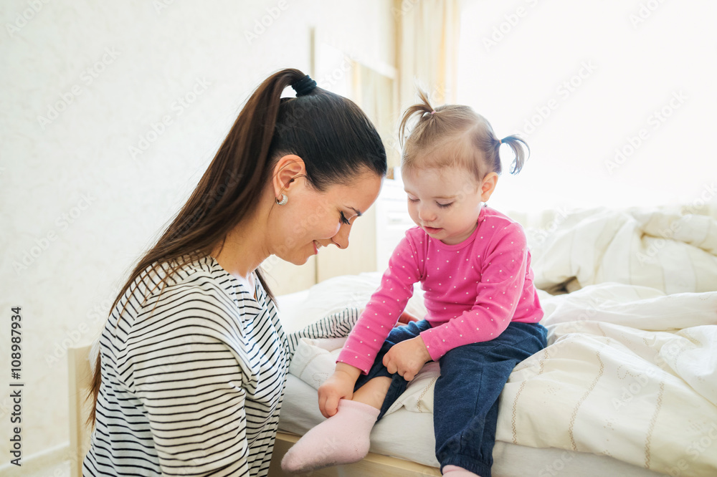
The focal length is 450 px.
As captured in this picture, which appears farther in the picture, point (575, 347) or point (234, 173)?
point (575, 347)

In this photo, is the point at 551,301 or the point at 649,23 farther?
the point at 649,23

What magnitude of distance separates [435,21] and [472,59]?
407 millimetres

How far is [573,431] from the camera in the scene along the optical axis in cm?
66

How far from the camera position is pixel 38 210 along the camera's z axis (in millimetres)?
1521

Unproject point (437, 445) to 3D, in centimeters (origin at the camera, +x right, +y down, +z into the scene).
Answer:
(12, 33, 70)

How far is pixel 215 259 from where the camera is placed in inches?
27.2

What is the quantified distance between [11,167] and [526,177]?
280 cm

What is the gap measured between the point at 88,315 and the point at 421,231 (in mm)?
1388

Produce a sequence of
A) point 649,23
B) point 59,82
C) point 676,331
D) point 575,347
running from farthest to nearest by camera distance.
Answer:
point 649,23 → point 59,82 → point 676,331 → point 575,347

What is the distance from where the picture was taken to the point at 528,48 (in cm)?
310

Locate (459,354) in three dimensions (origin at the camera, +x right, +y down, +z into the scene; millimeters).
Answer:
(184, 212, 817)

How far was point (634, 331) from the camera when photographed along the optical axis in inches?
37.0

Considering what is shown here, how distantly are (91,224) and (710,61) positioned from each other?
10.5 feet

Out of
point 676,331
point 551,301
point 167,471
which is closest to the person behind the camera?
point 167,471

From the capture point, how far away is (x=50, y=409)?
1.58 m

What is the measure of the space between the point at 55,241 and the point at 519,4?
3.19 m

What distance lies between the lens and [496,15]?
10.7ft

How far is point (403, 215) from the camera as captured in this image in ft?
10.8

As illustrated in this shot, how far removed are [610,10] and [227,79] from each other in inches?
93.5

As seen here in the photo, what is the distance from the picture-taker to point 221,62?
2217mm

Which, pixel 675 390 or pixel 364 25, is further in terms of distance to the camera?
pixel 364 25

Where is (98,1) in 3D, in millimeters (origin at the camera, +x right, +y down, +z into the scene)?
(-960, -878, 1651)
